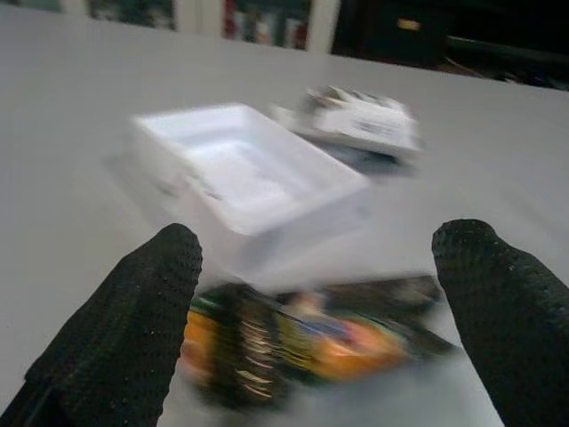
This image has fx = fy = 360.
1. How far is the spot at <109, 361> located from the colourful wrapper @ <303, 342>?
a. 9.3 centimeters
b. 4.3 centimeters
a
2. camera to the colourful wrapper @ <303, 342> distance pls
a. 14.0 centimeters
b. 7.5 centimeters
a
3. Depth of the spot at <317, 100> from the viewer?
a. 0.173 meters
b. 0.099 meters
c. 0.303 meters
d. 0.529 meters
c
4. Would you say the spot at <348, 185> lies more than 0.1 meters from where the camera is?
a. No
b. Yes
b
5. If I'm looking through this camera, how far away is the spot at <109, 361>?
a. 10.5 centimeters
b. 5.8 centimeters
b
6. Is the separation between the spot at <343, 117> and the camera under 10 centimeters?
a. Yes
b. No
b
